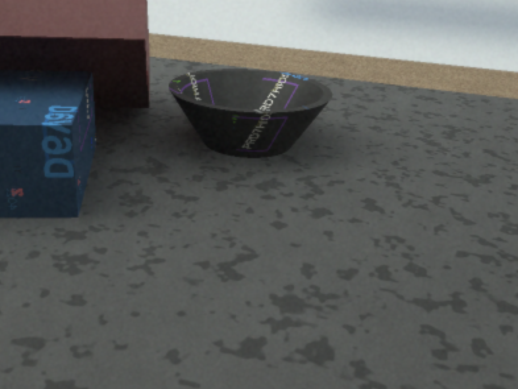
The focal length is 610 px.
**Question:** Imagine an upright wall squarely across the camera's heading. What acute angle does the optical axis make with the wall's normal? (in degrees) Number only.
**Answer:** 24

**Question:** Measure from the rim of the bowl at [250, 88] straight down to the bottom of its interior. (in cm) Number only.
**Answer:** 3.0

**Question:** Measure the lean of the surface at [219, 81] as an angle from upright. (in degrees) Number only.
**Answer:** 32

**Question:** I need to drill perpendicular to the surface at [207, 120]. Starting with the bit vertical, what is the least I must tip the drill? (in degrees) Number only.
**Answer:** 58

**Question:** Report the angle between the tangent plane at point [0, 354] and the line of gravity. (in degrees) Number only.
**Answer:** 90

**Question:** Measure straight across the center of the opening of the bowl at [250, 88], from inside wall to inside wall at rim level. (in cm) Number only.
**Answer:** 8.2

